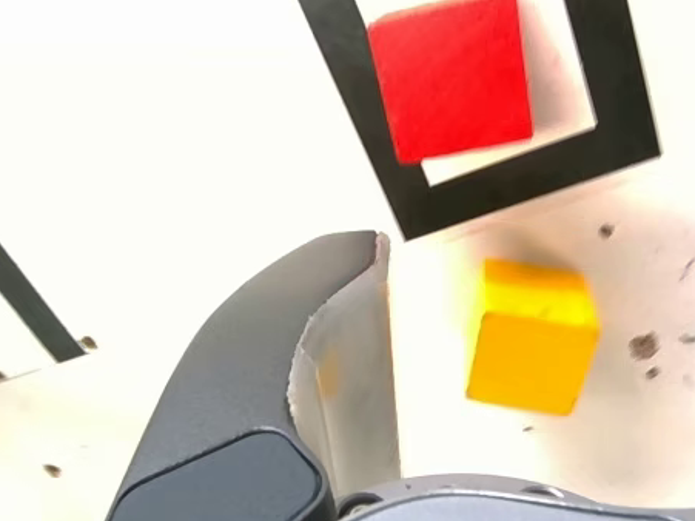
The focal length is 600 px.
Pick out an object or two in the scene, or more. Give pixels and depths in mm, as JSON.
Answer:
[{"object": "red cube", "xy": [452, 74], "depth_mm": 168}, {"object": "yellow cube", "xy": [529, 335], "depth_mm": 199}]

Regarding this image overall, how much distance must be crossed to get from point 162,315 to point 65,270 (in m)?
0.047

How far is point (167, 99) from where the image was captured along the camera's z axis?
0.757ft

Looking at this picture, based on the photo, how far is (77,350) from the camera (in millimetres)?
298

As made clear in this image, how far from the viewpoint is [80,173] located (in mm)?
252

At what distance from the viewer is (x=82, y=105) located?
23.9 centimetres

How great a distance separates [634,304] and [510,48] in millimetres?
123

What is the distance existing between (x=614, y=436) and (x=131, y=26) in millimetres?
258

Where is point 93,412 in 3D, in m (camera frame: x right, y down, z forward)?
(-0.132, 0.079, 0.316)

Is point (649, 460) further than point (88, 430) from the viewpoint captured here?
No

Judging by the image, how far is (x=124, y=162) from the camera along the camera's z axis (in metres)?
0.246

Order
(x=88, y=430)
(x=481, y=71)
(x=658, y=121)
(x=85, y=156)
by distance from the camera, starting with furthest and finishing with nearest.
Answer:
(x=88, y=430) > (x=85, y=156) > (x=658, y=121) > (x=481, y=71)

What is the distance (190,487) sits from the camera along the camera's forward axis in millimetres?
69

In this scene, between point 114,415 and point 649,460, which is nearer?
point 649,460

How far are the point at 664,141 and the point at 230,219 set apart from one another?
16.5 cm

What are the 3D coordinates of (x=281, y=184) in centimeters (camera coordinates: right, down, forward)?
(-2.5, -2.9, 23.7)

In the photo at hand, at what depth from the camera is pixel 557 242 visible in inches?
8.88

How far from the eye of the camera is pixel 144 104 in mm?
233
